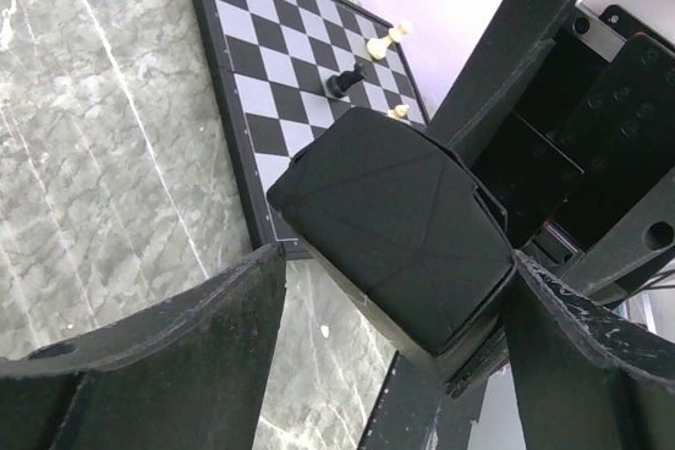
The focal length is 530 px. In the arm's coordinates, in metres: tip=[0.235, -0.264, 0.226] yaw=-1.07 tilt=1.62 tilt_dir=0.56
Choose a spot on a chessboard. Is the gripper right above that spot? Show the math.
Chessboard: at (286, 33)
Where the gripper would land: (60, 427)
Error right in the picture ≈ 0.028 m
Error up in the picture ≈ 0.364 m
Picture right, in the arm's axes = (cos(yaw), sin(yaw)) = (cos(-1.07), sin(-1.07)) = (0.480, -0.877)
Picture up, in the arm's axes = (-sin(yaw), cos(yaw)) = (0.877, 0.480)
Move = error right × picture right + error up × picture up = 0.028 × (0.480, -0.877) + 0.364 × (0.877, 0.480) = (0.333, 0.150) m
New position = tip + move = (0.235, -0.264) + (0.333, 0.150) = (0.568, -0.114) m
Length of the move = √(0.333² + 0.150²) = 0.365 m
Lined up (within 0.02 m)? 0.365 ≥ 0.02, so no
